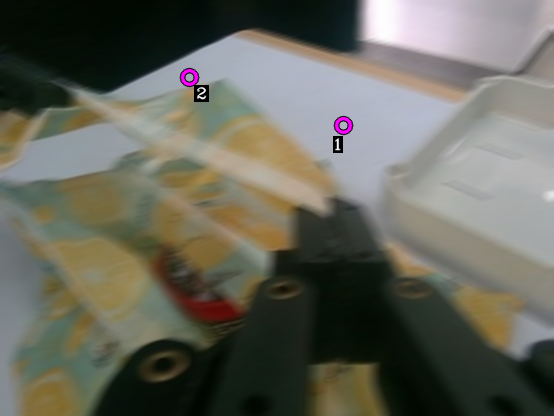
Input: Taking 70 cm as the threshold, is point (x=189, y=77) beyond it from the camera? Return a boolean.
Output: False
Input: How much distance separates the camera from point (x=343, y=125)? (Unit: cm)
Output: 38.8 cm.
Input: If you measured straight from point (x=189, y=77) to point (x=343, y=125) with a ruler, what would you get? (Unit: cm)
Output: 23.4 cm.
